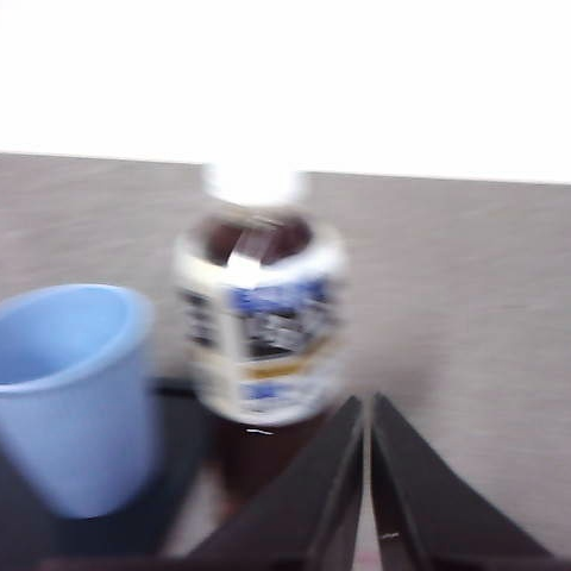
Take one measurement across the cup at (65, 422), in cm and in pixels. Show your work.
Actual size ≈ 12.4 cm
Edge pixels: (59, 286), (70, 516)
Apparent size = √((70 − 59)² + (516 − 286)²) = 230 px
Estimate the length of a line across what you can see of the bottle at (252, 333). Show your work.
Actual size ≈ 5.9 cm
Edge pixels: (189, 330), (337, 339)
Apparent size = √((337 − 189)² + (339 − 330)²) = 148 px
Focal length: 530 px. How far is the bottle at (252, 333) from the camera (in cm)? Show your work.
Depth = focal length × actual size / apparent size = 530 × 5.9 / 148 = 21.1 cm
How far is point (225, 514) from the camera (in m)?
0.281
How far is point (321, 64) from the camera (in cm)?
64.4
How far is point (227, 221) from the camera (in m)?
0.205
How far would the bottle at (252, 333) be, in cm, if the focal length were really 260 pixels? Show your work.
Depth = focal length × actual size / apparent size = 260 × 5.9 / 148 = 10.4 cm
